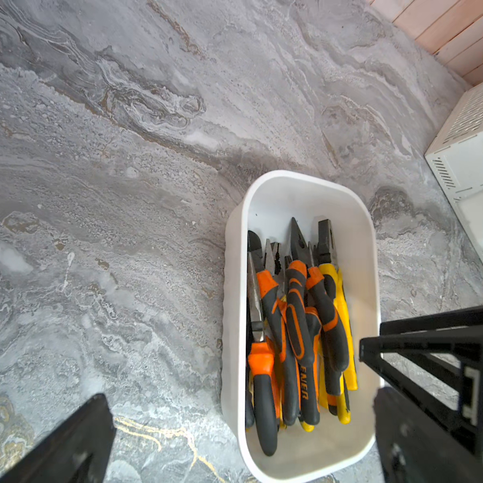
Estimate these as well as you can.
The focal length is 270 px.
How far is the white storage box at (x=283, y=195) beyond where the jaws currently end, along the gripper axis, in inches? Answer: 8.0 in
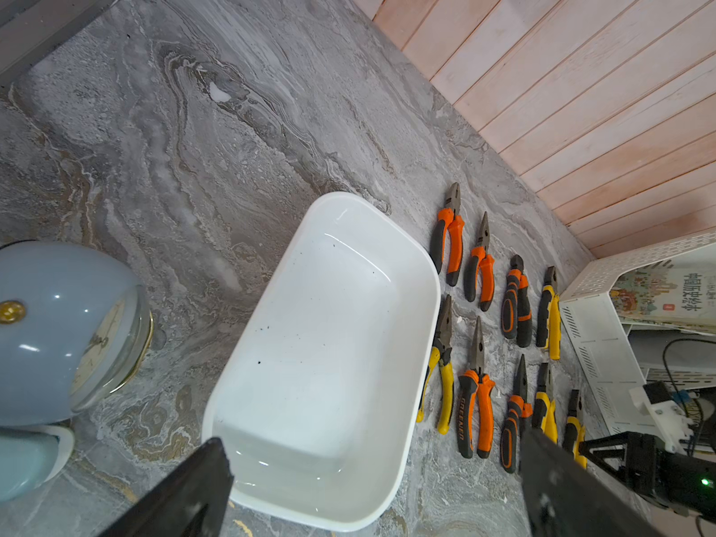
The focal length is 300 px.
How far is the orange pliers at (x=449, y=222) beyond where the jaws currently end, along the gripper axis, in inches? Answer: 14.0 in
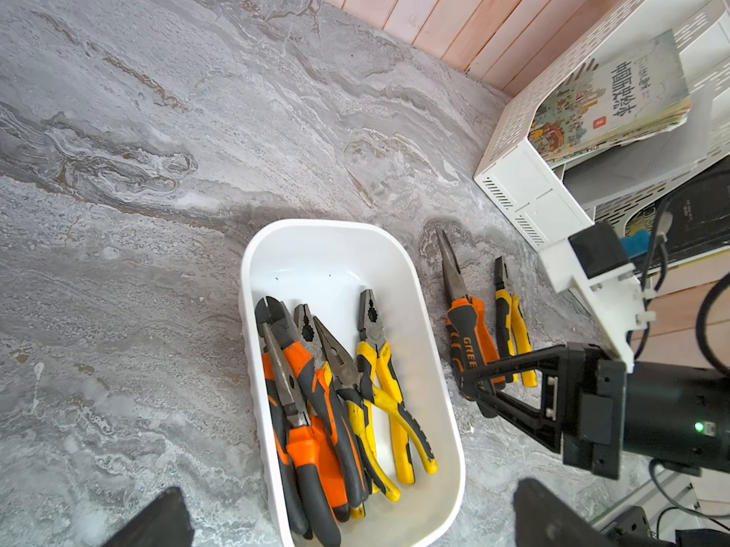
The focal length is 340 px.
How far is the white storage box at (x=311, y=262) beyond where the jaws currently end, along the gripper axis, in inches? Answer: 9.5 in
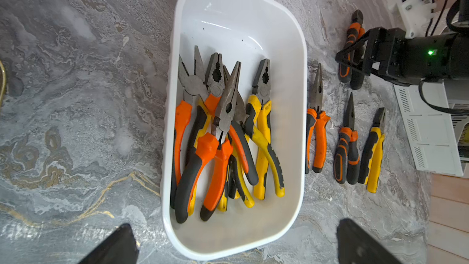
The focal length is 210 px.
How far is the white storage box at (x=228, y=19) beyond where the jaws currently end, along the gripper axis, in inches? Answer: 8.5 in
